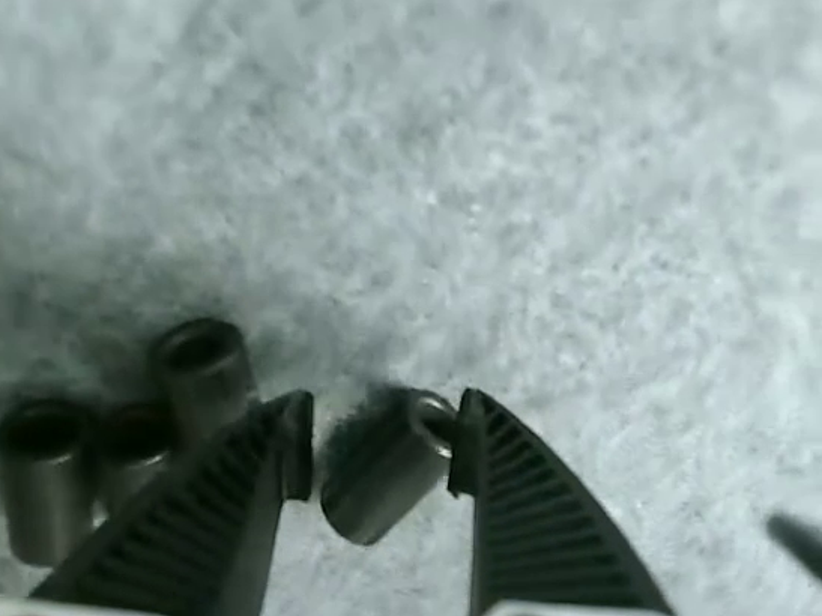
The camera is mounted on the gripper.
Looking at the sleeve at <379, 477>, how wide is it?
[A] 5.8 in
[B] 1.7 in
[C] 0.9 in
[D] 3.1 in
C
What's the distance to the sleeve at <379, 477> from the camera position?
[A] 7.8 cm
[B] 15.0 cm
B
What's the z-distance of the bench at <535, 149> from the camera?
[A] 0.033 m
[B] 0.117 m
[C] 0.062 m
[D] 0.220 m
B
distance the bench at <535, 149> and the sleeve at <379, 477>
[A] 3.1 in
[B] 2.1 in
A
